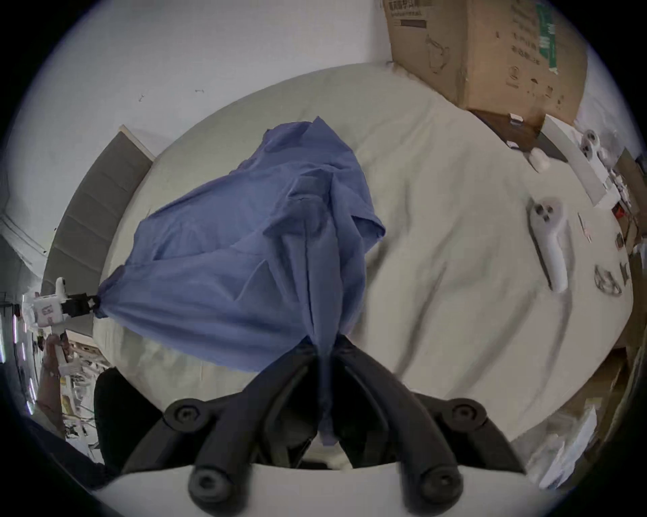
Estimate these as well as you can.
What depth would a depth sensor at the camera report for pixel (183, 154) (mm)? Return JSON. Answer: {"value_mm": 548}
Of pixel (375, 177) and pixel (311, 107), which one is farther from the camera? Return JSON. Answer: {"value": "pixel (311, 107)"}
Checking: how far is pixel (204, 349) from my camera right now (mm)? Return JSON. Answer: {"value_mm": 201}
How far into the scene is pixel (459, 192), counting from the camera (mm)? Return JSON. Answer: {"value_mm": 204}
